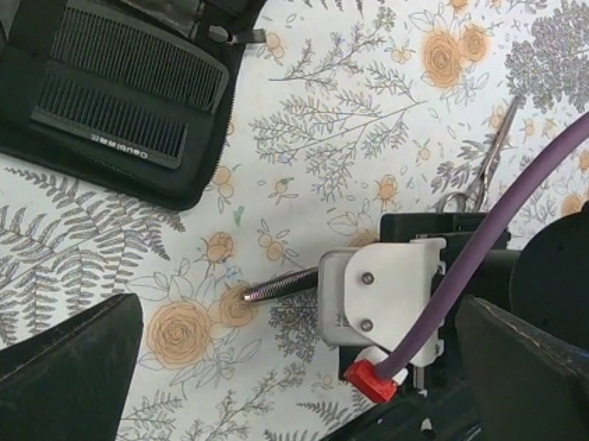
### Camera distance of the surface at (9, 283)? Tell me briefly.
The camera is 0.278 m from the surface at (9, 283).

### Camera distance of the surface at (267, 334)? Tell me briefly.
The camera is 0.356 m from the surface at (267, 334).

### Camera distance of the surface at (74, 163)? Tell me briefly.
The camera is 0.286 m from the surface at (74, 163).

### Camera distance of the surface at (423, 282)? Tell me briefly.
The camera is 0.227 m from the surface at (423, 282).

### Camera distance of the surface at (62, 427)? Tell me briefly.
The camera is 0.102 m from the surface at (62, 427).

